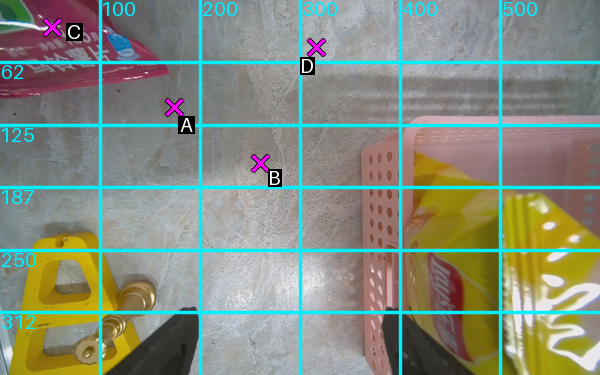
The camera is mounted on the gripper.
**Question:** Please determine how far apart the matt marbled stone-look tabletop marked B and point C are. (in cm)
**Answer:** The distance separating the matt marbled stone-look tabletop marked B and point C is roughly 15.0 centimetres.

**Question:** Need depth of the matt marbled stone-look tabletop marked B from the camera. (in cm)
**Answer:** As far as I can tell, the matt marbled stone-look tabletop marked B is 21.1 centimetres from the camera.

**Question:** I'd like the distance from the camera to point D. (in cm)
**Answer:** Along the camera's viewing axis, point D is 21.2 centimetres out.

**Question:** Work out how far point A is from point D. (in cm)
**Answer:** Straight-line distance, point A to point D: 14.9 centimetres.

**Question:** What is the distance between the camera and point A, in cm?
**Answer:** From the lens, point A is about 19.2 centimetres away.

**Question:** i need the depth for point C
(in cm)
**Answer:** The z-distance from the camera to point C is 11.8 centimetres.

